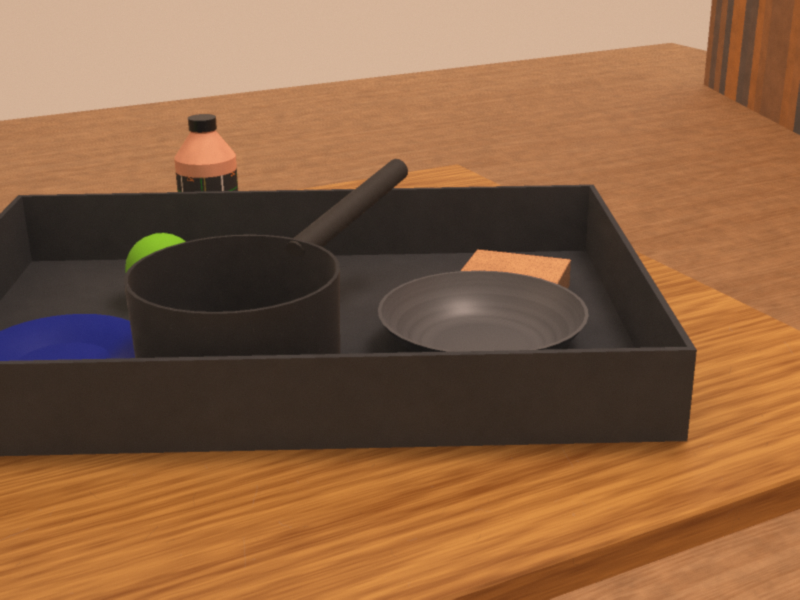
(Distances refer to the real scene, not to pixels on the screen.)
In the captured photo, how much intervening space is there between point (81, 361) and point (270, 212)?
0.406 metres

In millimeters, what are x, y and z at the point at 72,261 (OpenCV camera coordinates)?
(-347, -41, 1166)

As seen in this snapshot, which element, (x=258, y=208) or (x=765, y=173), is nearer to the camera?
(x=258, y=208)

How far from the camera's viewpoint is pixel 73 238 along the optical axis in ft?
3.801

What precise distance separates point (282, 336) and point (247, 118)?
14.886ft

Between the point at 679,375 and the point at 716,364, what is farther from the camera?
the point at 716,364

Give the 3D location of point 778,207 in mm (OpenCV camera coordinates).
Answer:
(1344, -329, 3911)

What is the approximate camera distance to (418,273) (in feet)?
3.682

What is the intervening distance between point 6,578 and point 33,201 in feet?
1.833

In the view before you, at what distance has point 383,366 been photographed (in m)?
0.785

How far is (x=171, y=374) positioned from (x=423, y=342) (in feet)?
0.832

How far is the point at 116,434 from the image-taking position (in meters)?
0.802

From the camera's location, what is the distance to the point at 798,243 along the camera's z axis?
11.717 feet

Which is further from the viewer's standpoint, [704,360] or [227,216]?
[227,216]

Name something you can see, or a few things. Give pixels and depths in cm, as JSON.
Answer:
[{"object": "bowl", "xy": [482, 313], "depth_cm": 100.7}]

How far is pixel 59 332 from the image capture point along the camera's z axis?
0.976 meters

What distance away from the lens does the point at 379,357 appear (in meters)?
0.783

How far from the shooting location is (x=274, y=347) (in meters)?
0.820
